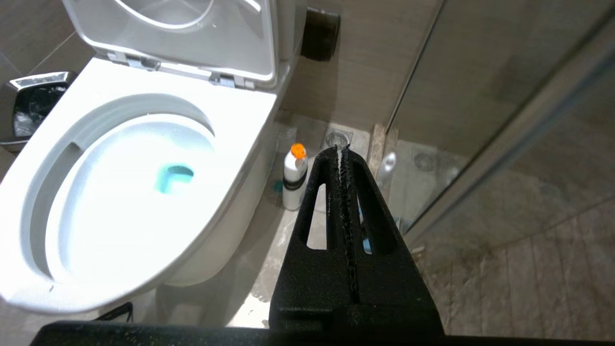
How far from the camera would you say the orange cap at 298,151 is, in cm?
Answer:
74.4 centimetres
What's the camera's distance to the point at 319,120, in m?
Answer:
1.162 metres
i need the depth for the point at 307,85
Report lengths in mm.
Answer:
1036 millimetres
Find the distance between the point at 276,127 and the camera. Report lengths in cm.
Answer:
112.7 centimetres
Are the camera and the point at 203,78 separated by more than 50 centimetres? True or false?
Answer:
true
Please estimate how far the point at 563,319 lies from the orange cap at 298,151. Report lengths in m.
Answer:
0.851 metres
